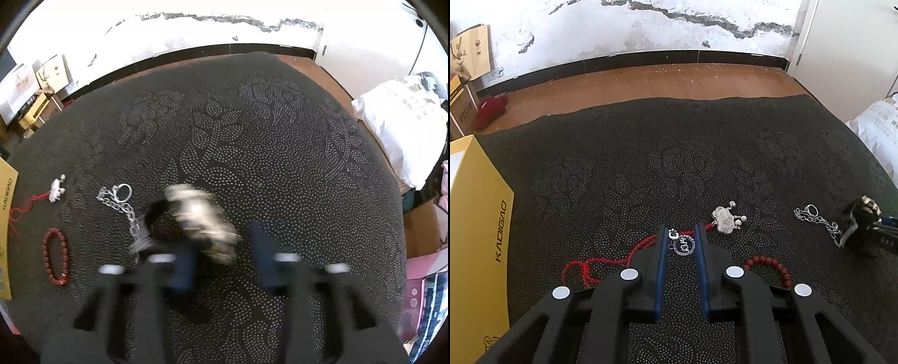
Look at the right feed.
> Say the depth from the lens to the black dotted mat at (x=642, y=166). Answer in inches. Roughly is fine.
11 inches
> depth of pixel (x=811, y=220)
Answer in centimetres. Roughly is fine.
24 centimetres
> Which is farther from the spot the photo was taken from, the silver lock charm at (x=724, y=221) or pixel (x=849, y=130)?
Pixel (x=849, y=130)
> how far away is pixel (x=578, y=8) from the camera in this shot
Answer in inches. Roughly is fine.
35 inches
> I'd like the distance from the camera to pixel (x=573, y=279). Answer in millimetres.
188 millimetres
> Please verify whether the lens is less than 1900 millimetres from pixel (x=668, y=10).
Yes
